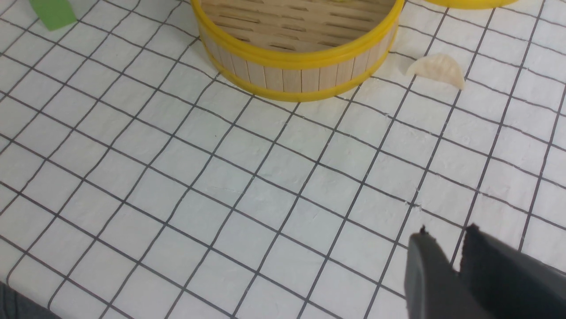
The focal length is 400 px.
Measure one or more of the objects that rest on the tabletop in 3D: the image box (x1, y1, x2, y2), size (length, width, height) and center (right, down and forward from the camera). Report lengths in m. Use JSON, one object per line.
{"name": "white dumpling", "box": [407, 54, 465, 89], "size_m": [0.058, 0.015, 0.027], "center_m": [0.161, -0.093, 0.415]}

